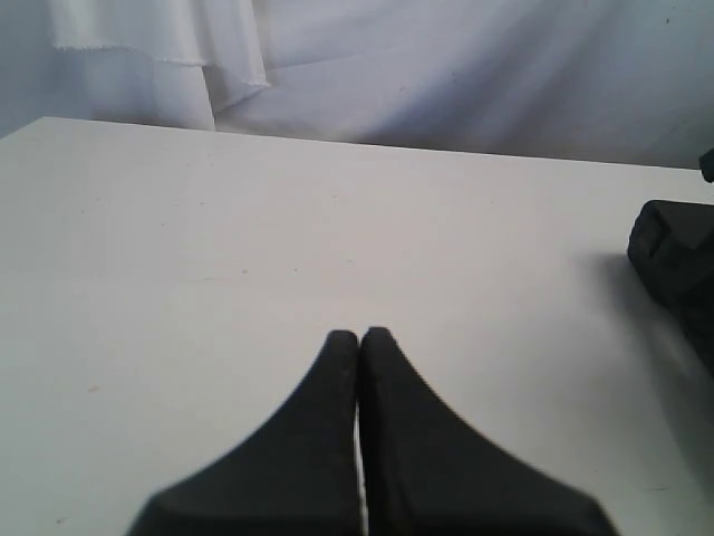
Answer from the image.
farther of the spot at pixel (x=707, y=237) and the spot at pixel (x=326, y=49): spot at pixel (x=326, y=49)
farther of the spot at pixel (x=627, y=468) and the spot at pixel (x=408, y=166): spot at pixel (x=408, y=166)
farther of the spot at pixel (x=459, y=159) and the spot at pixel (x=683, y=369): spot at pixel (x=459, y=159)
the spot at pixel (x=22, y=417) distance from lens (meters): 0.335
